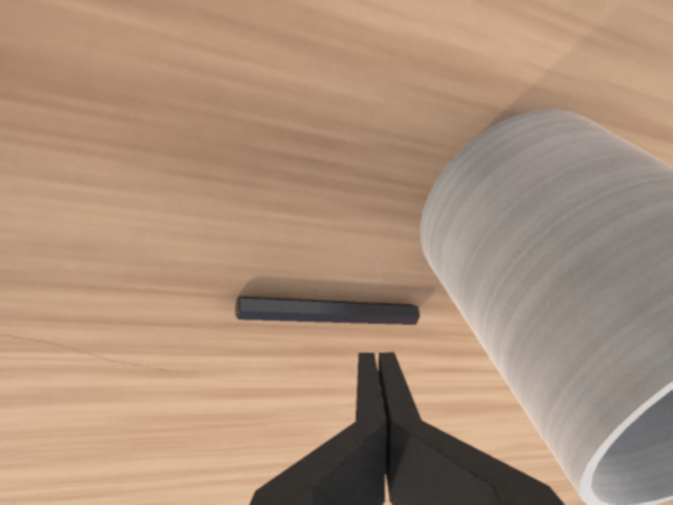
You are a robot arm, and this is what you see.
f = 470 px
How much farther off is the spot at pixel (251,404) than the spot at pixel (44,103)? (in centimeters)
9.6

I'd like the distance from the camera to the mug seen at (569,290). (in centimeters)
11.3

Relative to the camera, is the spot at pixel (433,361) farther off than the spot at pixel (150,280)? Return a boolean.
true

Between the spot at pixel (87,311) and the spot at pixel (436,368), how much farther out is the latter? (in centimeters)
7.3

